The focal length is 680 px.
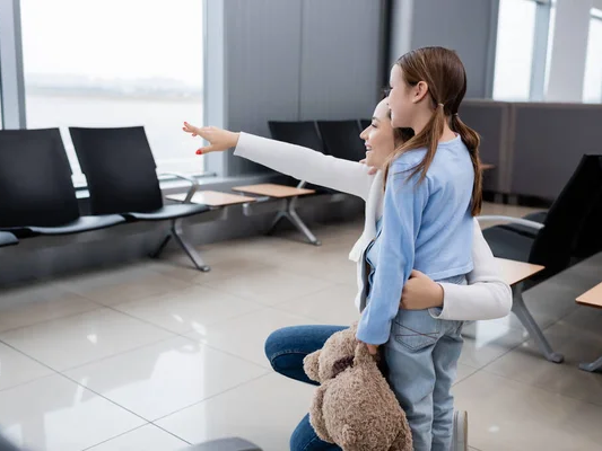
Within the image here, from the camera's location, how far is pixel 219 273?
490 cm

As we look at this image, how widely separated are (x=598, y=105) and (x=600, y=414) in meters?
5.37

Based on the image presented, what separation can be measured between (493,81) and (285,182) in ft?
14.6

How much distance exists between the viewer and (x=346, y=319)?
3.96 meters

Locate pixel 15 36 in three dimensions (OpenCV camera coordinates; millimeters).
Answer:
(-1978, -1310, 4725)

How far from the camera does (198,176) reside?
20.4 ft

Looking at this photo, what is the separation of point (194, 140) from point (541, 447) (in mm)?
4690

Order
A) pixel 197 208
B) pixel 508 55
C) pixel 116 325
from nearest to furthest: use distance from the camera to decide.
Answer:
pixel 116 325
pixel 197 208
pixel 508 55

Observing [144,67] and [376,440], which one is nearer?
[376,440]

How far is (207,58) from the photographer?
20.2 ft

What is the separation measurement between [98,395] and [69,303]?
137cm

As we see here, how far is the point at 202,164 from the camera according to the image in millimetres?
6401

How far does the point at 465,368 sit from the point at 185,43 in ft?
13.6

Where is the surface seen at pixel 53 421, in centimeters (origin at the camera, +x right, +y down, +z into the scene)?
(-97, 77, 268)

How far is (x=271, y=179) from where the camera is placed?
6531mm

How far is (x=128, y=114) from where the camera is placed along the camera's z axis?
588 cm

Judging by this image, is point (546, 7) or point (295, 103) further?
point (546, 7)

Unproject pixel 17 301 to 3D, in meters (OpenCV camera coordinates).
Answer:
(-1.73, 0.47, 4.16)

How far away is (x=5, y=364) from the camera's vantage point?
126 inches

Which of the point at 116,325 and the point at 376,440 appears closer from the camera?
the point at 376,440

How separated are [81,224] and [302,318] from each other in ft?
5.10

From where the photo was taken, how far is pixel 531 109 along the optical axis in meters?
7.77

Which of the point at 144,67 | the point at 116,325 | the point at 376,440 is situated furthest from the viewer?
the point at 144,67
